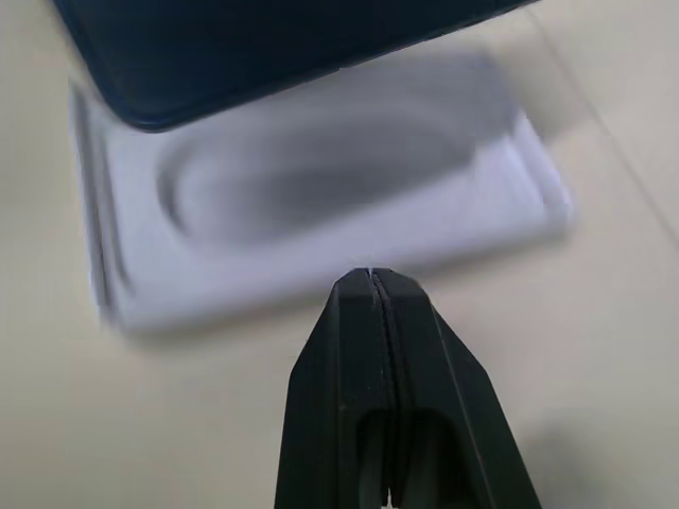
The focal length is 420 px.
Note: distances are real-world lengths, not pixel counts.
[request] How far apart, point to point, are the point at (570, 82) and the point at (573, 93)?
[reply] around 0.7 cm
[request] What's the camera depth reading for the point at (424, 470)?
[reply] around 6.1 cm
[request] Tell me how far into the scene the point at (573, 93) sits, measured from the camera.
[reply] around 21.7 cm
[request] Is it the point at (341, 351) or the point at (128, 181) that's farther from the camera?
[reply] the point at (128, 181)
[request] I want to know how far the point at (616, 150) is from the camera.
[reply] around 21.0 cm
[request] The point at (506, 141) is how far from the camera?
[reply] around 20.1 cm
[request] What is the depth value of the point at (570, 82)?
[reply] around 21.9 cm
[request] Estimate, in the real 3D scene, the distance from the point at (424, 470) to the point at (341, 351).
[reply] around 2.1 cm
